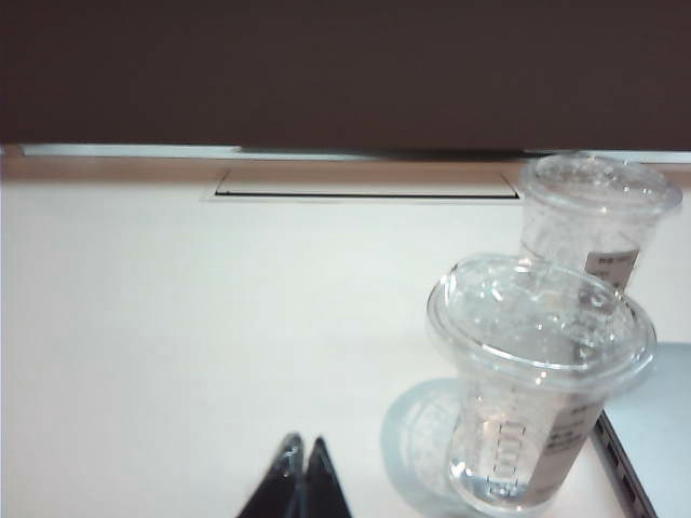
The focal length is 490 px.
1. Camera-to-coffee cup seen at [541, 372] range (cm)? Leave out the unit.
18.5
2. the depth at the spot at pixel [650, 447] (cm)? Leave out the unit.
25.6
3. Range to the spot at pixel [546, 458] (cm)? Leave out the unit.
21.4
4. How far does the camera sit from the spot at pixel [286, 433] (cm)? Leave out the unit.
29.0
5. Checking: how far is the spot at pixel [308, 41] from my camera right now (cm)? Leave out the unit.
62.2
6. The spot at pixel [507, 120] is less than 100 centimetres from camera, true?
yes
7. distance camera the spot at pixel [556, 464]
In cm, please. Leave out the unit.
21.9
